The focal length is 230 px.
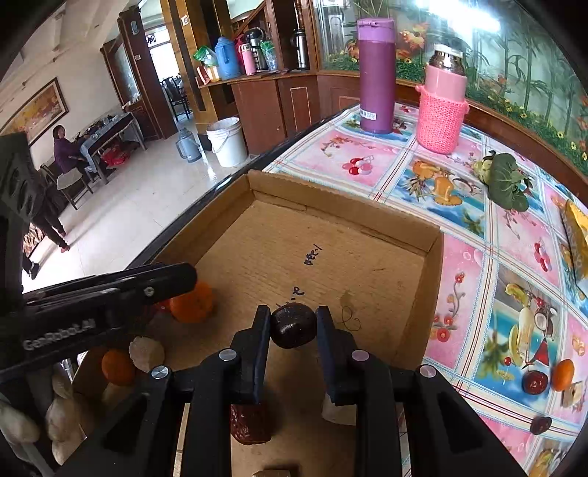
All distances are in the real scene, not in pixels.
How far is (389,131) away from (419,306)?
0.331 metres

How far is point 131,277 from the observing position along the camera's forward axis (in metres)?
0.093

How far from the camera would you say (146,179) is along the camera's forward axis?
6.595ft

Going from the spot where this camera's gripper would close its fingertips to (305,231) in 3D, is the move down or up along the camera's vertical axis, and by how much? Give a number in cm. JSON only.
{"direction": "up", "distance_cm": 5.7}

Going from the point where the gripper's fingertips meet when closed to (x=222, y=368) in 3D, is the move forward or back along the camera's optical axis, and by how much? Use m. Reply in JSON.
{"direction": "back", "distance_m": 0.060}

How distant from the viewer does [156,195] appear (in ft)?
5.710

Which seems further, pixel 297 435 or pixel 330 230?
pixel 330 230

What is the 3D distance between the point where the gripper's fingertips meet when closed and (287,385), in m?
0.052

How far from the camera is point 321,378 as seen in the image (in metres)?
0.133

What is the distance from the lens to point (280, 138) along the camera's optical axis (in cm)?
138.6

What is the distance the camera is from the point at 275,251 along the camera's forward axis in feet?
0.671

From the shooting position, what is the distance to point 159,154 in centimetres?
239.7

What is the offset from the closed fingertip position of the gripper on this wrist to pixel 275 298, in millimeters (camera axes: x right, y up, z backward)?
(-13, 1, -46)

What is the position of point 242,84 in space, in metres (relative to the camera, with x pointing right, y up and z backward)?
(-0.316, 1.115, -1.160)

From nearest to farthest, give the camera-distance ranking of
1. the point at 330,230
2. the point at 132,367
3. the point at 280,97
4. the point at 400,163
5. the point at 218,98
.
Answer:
1. the point at 132,367
2. the point at 330,230
3. the point at 400,163
4. the point at 280,97
5. the point at 218,98

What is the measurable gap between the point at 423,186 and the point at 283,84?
125.3 cm

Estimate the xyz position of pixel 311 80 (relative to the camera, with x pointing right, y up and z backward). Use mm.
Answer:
(123, 1032, -1050)

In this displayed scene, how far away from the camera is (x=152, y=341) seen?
0.143 metres

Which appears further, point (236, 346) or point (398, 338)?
point (398, 338)

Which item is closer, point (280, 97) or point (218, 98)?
point (280, 97)

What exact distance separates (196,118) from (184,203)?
3.262 feet

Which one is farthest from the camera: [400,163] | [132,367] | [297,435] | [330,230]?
[400,163]

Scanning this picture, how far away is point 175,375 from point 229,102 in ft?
7.045

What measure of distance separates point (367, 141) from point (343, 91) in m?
1.033

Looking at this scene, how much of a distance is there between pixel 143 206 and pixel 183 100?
275.7cm

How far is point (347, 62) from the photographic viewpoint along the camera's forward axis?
2.940ft

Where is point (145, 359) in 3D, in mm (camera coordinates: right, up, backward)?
(-107, -78, -129)
